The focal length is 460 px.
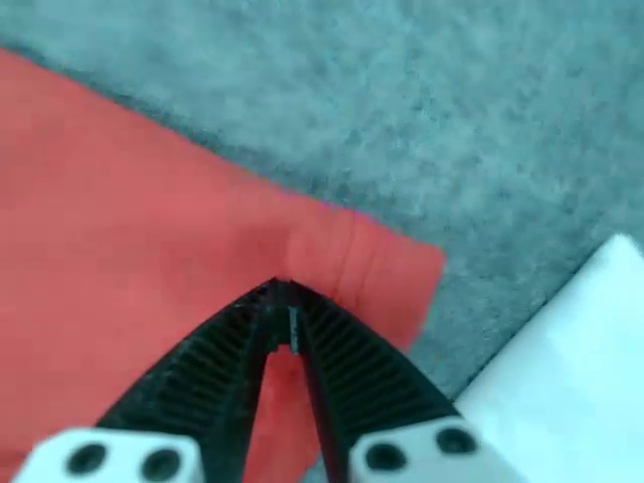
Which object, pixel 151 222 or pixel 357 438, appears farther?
pixel 151 222

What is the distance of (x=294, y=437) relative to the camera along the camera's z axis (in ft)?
0.49

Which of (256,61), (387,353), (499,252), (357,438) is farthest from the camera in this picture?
(499,252)

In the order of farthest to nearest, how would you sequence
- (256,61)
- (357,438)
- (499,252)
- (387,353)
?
(499,252) → (256,61) → (387,353) → (357,438)

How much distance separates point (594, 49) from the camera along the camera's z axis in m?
0.13

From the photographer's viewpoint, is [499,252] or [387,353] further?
[499,252]

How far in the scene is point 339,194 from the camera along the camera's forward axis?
0.453ft

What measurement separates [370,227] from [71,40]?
9.7cm

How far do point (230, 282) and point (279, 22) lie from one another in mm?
75

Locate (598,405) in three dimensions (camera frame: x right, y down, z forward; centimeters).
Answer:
(8.6, 5.2, 14.0)

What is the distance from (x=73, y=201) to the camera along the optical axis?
13.1 cm

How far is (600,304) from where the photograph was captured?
13.9 cm

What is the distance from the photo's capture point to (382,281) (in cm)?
13.8

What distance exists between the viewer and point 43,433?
150mm

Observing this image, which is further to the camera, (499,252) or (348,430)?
(499,252)

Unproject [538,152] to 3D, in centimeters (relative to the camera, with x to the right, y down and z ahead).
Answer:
(6.8, -2.5, 14.1)

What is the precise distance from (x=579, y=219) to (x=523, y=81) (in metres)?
0.05

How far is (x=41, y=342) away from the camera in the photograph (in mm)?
140

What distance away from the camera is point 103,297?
138 mm

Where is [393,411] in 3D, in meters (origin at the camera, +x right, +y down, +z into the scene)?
(0.015, 0.033, 0.086)

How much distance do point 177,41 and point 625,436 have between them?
18.0cm

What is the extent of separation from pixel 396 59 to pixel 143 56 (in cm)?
7.0

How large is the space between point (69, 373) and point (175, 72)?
98mm
